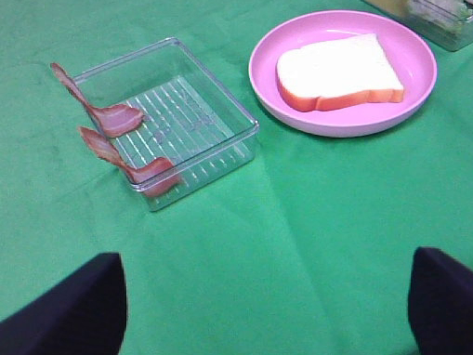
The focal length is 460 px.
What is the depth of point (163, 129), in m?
0.515
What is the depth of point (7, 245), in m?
0.429
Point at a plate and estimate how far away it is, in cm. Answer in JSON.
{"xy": [411, 57], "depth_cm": 54.6}
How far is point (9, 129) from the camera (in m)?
0.531
